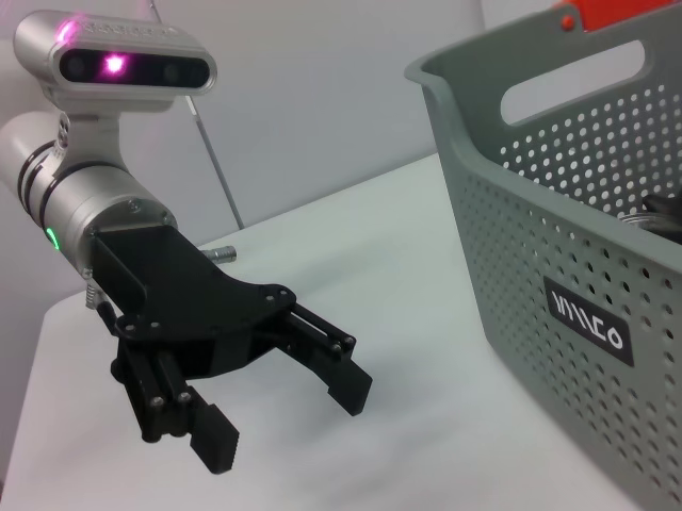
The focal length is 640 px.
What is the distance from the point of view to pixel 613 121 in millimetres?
437

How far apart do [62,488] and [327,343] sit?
259 mm

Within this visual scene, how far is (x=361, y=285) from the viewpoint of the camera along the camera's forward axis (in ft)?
1.84

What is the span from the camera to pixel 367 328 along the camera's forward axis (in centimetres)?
49.9

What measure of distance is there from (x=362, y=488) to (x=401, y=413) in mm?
59

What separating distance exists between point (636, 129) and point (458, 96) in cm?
13.8

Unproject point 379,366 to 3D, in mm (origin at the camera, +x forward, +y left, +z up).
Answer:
(452, -23, -75)

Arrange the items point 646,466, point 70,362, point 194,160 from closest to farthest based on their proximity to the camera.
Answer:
point 646,466
point 70,362
point 194,160

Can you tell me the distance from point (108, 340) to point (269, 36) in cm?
35.4

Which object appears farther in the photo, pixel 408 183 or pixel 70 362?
pixel 408 183

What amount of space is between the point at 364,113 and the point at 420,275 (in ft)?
0.94

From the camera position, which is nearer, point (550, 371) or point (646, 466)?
point (646, 466)

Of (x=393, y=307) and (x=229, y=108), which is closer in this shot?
(x=393, y=307)

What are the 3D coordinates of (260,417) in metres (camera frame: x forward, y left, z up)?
(0.443, 0.060, -0.109)

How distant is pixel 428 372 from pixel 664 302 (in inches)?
9.00

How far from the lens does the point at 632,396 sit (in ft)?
0.87

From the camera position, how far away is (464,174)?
1.107 feet

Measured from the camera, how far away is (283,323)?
314 millimetres

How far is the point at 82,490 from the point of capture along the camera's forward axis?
435mm

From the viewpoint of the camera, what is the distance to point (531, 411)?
373 millimetres

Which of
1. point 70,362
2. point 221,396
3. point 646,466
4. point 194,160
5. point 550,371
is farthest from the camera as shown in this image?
point 194,160

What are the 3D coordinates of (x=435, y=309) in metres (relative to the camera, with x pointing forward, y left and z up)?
(0.494, -0.067, -0.038)

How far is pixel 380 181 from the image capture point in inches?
30.30
